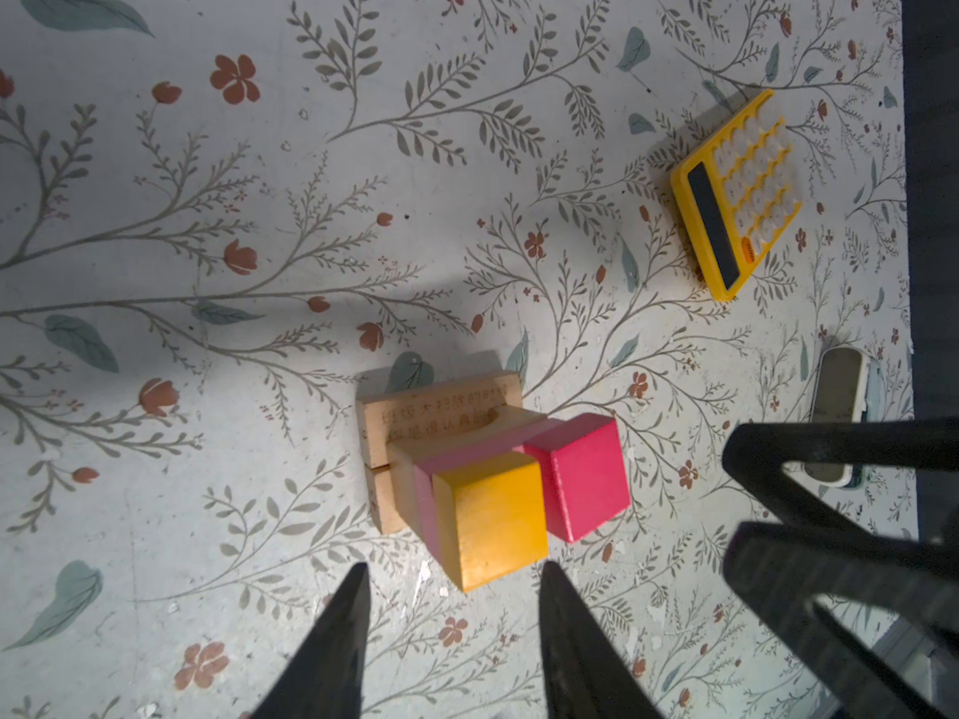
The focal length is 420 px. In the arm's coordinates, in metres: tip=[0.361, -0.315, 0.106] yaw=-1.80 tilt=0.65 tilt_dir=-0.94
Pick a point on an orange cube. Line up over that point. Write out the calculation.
Orange cube: at (494, 523)
Going straight down, the gripper lands at: (352, 482)
Offset right in the picture ≈ 0.023 m
Offset up in the picture ≈ 0.004 m
Picture right, in the arm's axes = (cos(yaw), sin(yaw)) = (cos(-1.80), sin(-1.80)) = (-0.227, -0.974)
Picture up, in the arm's axes = (-sin(yaw), cos(yaw)) = (0.974, -0.227)
Move = offset right · picture right + offset up · picture up = 0.023 · (-0.227, -0.974) + 0.004 · (0.974, -0.227) = (-0.001, -0.023) m
Goal = tip + move = (0.361, -0.315) + (-0.001, -0.023) = (0.360, -0.338) m
Distance to move = √((-0.001)² + (-0.023)²) = 0.023 m
Lined up to begin with (within 0.02 m)? 0.023 ≥ 0.02, so no
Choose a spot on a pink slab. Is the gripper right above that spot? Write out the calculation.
Pink slab: at (423, 492)
Going straight down, the gripper lands at: (352, 482)
Offset right in the picture ≈ 0.009 m
Offset up in the picture ≈ 0.009 m (measured parallel to the ground, though from here the point appears below the landing spot)
Picture right, in the arm's axes = (cos(yaw), sin(yaw)) = (cos(-1.80), sin(-1.80)) = (-0.227, -0.974)
Picture up, in the arm's axes = (-sin(yaw), cos(yaw)) = (0.974, -0.227)
Move = offset right · picture right + offset up · picture up = 0.009 · (-0.227, -0.974) + 0.009 · (0.974, -0.227) = (0.007, -0.011) m
Goal = tip + move = (0.361, -0.315) + (0.007, -0.011) = (0.368, -0.326) m
Distance to move = √(0.007² + (-0.011)²) = 0.013 m
Lined up (within 0.02 m)? 0.013 < 0.02, so yes
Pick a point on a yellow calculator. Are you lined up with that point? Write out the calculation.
Yellow calculator: at (734, 191)
Going straight down, the gripper lands at: (352, 482)
Offset right in the picture ≈ 0.235 m
Offset up in the picture ≈ 0.146 m
Picture right, in the arm's axes = (cos(yaw), sin(yaw)) = (cos(-1.80), sin(-1.80)) = (-0.227, -0.974)
Picture up, in the arm's axes = (-sin(yaw), cos(yaw)) = (0.974, -0.227)
Move = offset right · picture right + offset up · picture up = 0.235 · (-0.227, -0.974) + 0.146 · (0.974, -0.227) = (0.089, -0.262) m
Goal = tip + move = (0.361, -0.315) + (0.089, -0.262) = (0.450, -0.577) m
Distance to move = √(0.089² + (-0.262)²) = 0.277 m
Lined up (within 0.02 m)? 0.277 ≥ 0.02, so no
